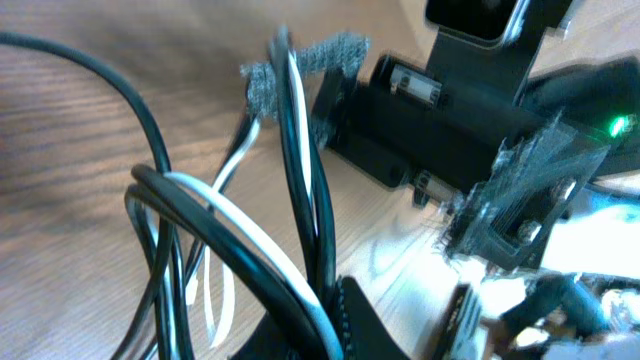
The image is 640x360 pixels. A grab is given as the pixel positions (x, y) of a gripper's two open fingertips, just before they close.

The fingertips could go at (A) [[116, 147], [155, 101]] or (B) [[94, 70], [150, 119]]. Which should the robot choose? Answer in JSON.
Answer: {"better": "A", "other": "slips"}

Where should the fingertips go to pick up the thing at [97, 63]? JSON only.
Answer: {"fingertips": [[78, 96], [155, 88]]}

